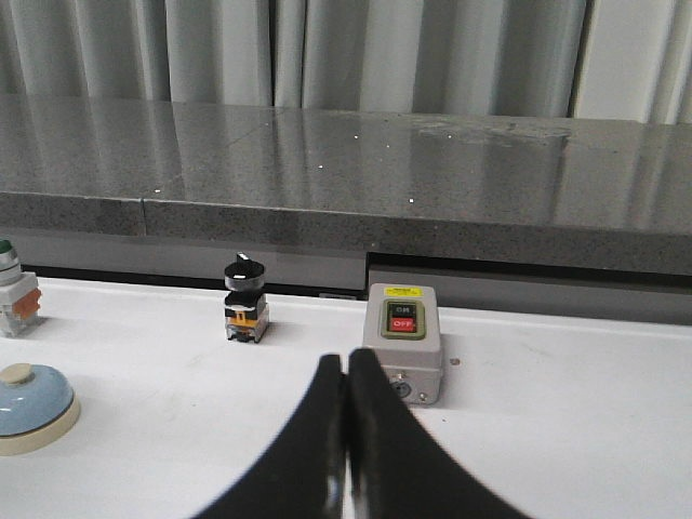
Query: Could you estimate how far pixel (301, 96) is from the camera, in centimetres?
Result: 108.1 centimetres
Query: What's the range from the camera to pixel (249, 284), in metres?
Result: 0.445 metres
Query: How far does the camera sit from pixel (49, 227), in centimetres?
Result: 54.3 centimetres
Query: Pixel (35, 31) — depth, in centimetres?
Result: 111.6 centimetres
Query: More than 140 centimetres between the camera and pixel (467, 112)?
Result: No
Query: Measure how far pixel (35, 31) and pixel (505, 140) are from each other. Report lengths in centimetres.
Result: 97.8 centimetres
